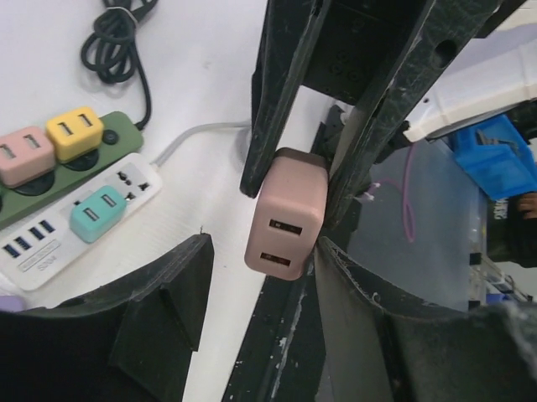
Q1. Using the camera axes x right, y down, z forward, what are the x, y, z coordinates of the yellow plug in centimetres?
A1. (-16.5, -6.1, 27.4)

